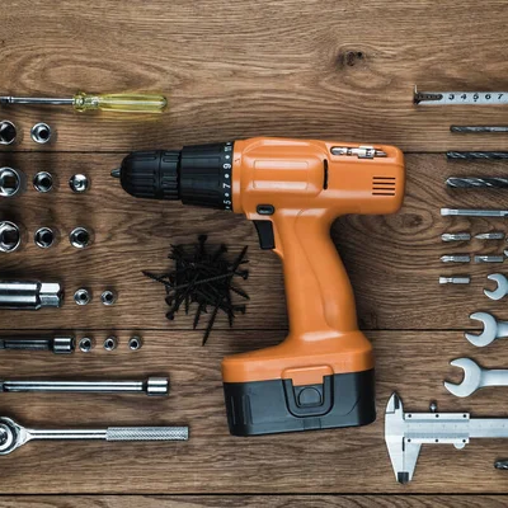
how wide would u say the cordless drill is
roughly 9.0 inches
What is the depth value of the metal tool located at [470, 427]?
roughly 32.2 inches
